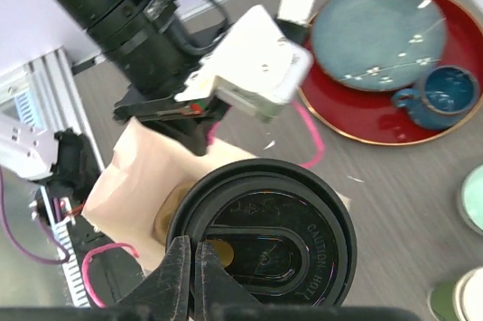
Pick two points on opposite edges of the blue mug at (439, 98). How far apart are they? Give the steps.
Actual span ≈ 8.3 cm
Edges: (425, 76), (455, 124)
Span in the image = √((455 − 425)² + (124 − 76)²) = 57 px
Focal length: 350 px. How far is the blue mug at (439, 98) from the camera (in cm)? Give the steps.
Depth = focal length × actual span ÷ span in the image = 350 × 8.3 ÷ 57 = 51.0 cm
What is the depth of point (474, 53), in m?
0.565
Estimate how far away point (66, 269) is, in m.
0.607
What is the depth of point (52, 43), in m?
0.706
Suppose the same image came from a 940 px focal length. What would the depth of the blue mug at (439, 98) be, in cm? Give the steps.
Depth = focal length × actual span ÷ span in the image = 940 × 8.3 ÷ 57 = 136.9 cm
